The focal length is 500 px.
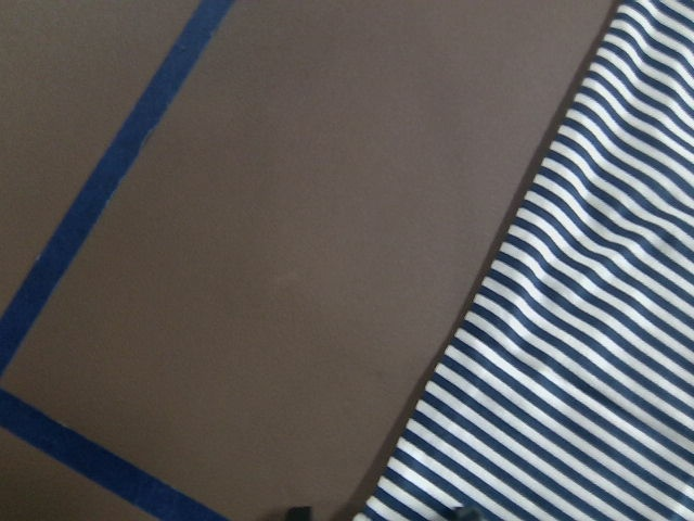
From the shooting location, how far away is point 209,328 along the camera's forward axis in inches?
6.30

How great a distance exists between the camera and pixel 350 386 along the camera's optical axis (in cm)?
15.9

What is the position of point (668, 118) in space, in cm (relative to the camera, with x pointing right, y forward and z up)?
(10.9, 17.0, 4.9)

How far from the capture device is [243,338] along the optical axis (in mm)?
160

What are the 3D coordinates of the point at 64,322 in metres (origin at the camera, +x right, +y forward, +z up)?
(-0.090, 0.159, -0.019)

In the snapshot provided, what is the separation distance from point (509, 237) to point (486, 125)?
0.128 ft

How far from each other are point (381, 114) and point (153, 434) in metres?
0.126

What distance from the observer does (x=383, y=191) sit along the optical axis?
0.167 m

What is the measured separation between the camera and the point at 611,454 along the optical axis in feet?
0.511

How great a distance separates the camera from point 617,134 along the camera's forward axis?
0.561 ft

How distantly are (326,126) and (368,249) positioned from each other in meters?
0.044

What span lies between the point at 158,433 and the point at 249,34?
134mm

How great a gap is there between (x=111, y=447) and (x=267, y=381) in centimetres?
5.1

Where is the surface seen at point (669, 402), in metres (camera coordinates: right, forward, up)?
(0.102, 0.158, -0.044)

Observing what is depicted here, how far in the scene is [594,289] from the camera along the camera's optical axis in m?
0.163

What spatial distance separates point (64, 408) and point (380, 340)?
0.329 ft

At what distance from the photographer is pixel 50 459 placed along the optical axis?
15.4 cm

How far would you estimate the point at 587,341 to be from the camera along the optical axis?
16.1 cm
